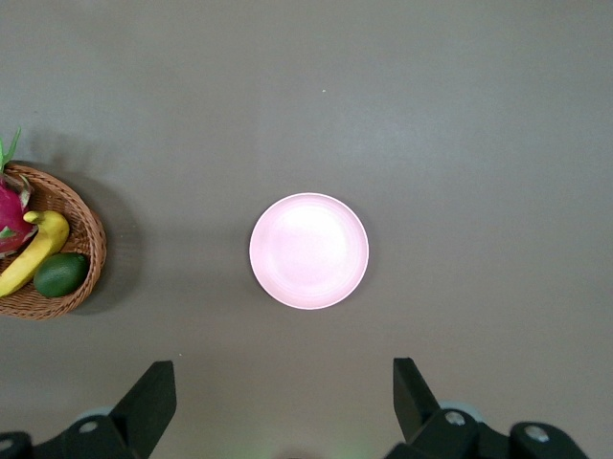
Question: What's the range from the camera to the banana at [50, 239]? A rough figure will do.
Answer: Approximately 59 centimetres

Question: What's the pink plate at [309, 241]'s width? A rough figure will do.
Answer: Approximately 20 centimetres

Question: Need depth of the pink plate at [309, 241] from the camera. A rough figure will do.
Answer: Approximately 63 centimetres

Question: Any idea how far the basket at [52, 195] is from the banana at [50, 239]? A rough figure will do.
Answer: Approximately 7 centimetres

Question: Need depth of the dragon fruit at [15, 231] from the camera. A rough figure will do.
Answer: Approximately 57 centimetres

